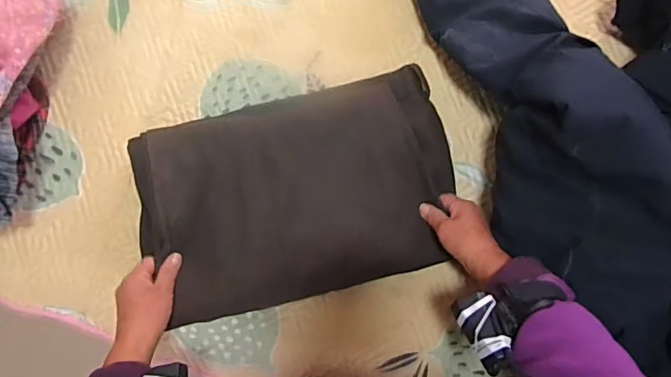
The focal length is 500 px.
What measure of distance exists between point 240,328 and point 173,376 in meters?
0.14

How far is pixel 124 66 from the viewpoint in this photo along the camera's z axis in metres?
0.66

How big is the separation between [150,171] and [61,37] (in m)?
0.24

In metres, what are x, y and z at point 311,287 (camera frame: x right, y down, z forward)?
(-0.028, 0.118, 0.594)

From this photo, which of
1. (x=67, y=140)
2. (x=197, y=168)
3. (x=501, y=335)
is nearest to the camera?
(x=501, y=335)

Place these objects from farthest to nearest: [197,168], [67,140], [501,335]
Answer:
[67,140]
[197,168]
[501,335]

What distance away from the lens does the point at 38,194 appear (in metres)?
0.64

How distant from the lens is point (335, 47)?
681mm

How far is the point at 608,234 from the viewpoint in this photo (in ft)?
1.59

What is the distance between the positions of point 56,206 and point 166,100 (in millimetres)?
195

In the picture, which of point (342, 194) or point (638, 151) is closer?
point (638, 151)

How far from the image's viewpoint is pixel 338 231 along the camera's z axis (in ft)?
1.99

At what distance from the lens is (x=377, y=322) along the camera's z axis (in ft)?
2.06

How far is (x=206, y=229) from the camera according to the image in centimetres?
58.8

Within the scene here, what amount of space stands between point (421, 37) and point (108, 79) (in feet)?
1.39

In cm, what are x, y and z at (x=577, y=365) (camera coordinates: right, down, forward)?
(20.2, 14.7, 41.3)

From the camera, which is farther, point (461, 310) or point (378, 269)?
point (378, 269)

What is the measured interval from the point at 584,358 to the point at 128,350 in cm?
42.4

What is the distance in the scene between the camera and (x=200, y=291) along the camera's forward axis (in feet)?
1.90

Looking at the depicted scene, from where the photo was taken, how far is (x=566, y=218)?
506 mm

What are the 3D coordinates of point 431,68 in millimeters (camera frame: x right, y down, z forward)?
(129, -162, 669)

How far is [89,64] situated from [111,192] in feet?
0.58

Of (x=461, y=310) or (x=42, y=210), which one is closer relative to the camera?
(x=461, y=310)
